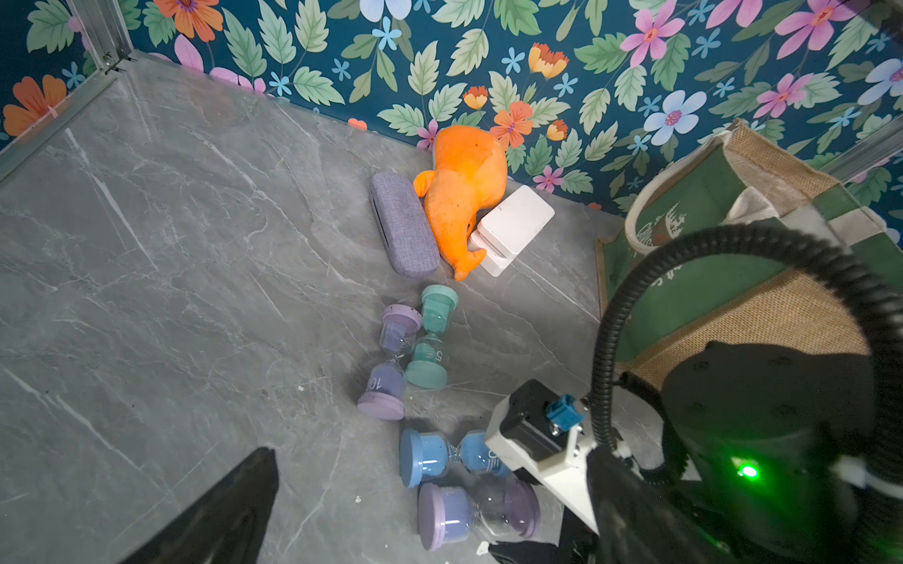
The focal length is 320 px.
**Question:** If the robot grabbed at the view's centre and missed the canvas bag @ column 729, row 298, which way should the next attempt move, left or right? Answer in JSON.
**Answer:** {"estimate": "right"}

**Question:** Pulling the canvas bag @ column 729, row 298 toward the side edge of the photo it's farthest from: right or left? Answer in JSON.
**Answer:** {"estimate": "left"}

